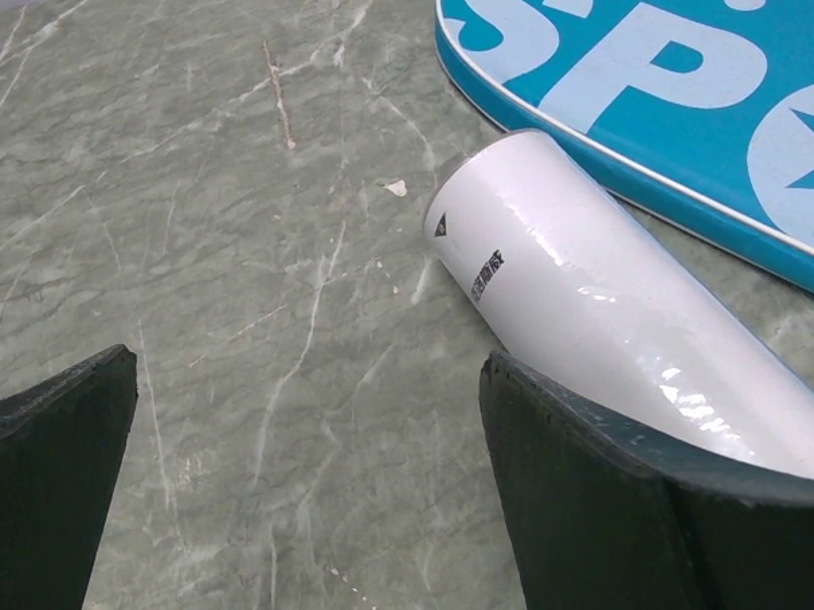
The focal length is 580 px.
Operator: Tell me the sideways offset of the long white tube located at [595, 308] relative to the end effector.
Robot: 0.092 m right
Operator: how far ahead along the gripper direction is the long white tube located at [595, 308]
Robot: 0.035 m
